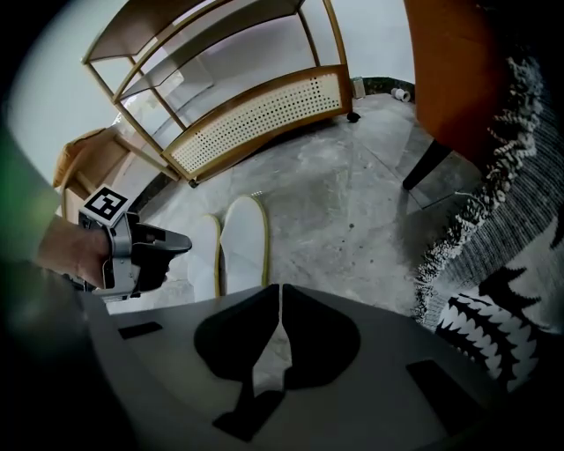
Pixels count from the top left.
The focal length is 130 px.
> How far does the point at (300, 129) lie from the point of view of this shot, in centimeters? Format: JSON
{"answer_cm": 44.2}
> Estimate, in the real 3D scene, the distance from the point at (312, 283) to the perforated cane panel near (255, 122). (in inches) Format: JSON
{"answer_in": 17.0}
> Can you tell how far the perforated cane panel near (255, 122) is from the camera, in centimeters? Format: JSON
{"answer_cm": 33.6}
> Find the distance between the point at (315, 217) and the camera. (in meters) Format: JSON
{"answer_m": 0.247}
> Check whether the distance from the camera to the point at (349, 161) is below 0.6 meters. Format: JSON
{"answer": true}
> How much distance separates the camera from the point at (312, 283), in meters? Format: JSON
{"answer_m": 0.193}
